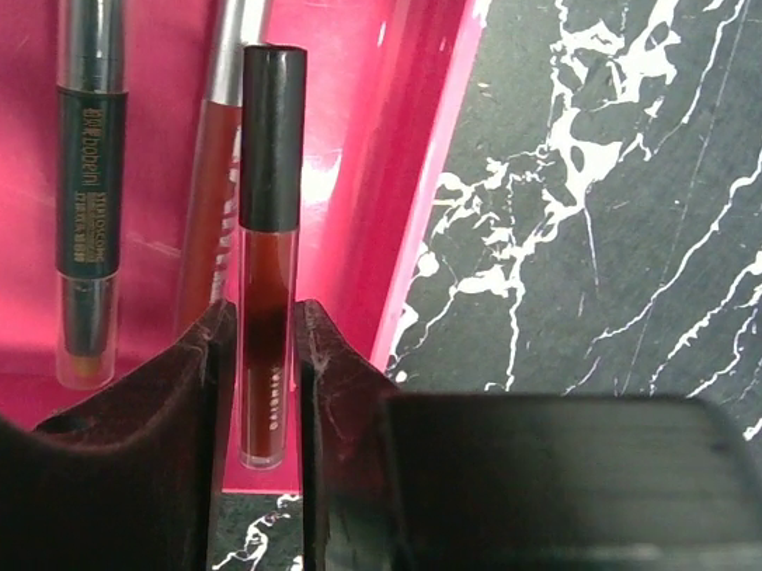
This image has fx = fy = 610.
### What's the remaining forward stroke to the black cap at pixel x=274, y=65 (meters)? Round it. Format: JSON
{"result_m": 0.02}

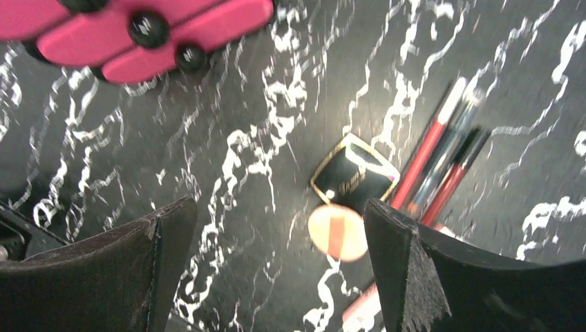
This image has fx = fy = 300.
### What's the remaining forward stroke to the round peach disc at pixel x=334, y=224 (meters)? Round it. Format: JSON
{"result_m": 0.05}

